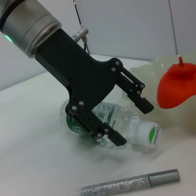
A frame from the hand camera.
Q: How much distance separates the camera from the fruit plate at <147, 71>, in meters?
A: 0.520 meters
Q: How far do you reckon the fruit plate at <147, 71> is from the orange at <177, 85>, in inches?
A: 4.1 inches
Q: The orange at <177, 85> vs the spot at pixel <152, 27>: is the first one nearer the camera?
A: yes
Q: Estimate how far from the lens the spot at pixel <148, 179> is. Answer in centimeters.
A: 30.6 centimeters
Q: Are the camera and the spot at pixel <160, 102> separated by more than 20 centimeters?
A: yes
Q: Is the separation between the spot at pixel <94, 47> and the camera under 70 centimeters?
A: no
